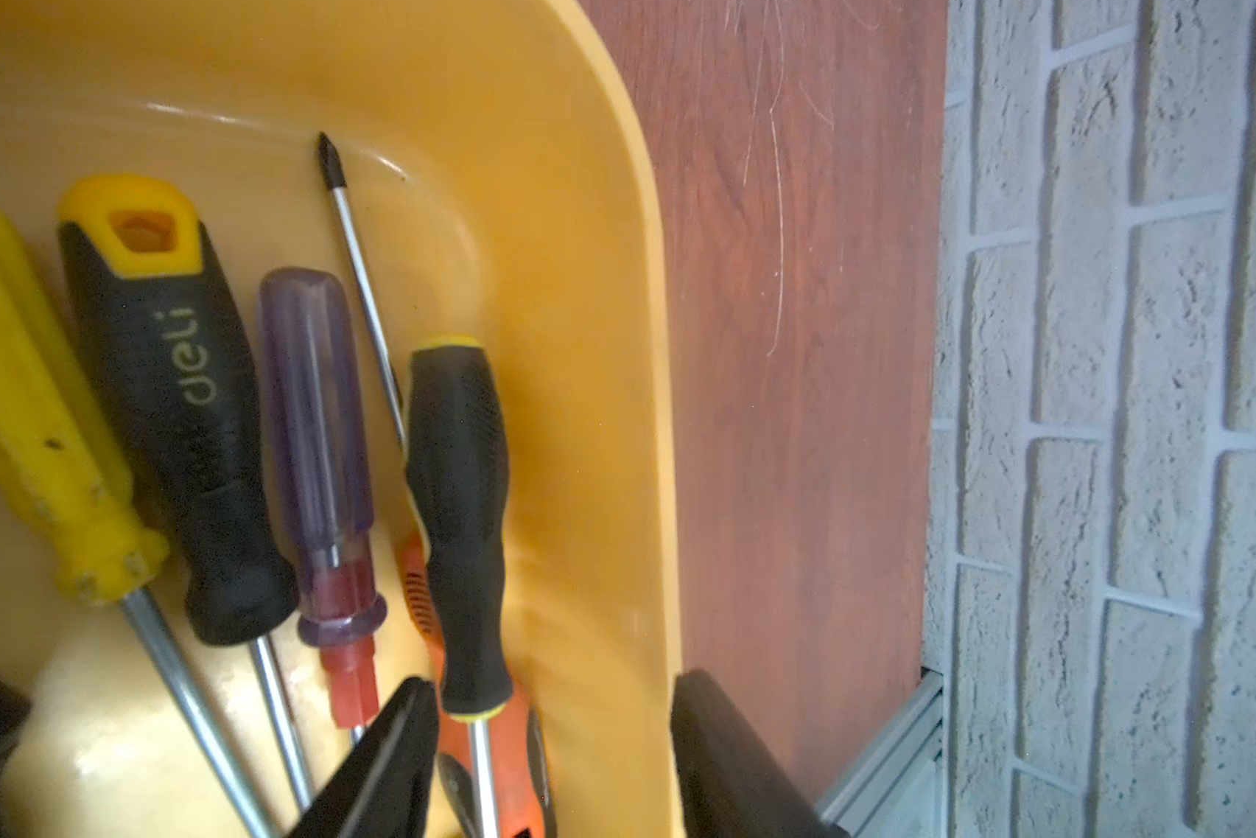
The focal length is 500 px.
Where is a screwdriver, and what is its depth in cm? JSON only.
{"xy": [166, 354], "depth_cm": 9.0}
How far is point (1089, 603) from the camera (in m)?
0.378
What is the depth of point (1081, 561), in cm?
38.0
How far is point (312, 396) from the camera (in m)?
0.109
